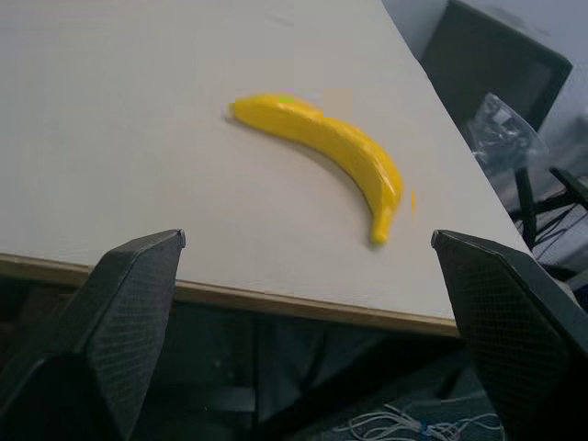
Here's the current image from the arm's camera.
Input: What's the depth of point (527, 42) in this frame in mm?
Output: 818 millimetres
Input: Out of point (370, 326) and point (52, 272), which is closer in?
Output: point (52, 272)
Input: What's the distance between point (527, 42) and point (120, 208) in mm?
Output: 970 millimetres
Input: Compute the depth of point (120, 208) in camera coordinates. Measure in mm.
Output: 193 millimetres
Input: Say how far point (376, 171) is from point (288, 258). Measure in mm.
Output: 102 millimetres
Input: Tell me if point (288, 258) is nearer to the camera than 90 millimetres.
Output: no
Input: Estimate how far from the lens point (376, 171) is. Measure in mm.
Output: 265 millimetres
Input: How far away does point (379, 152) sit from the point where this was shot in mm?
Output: 271 millimetres
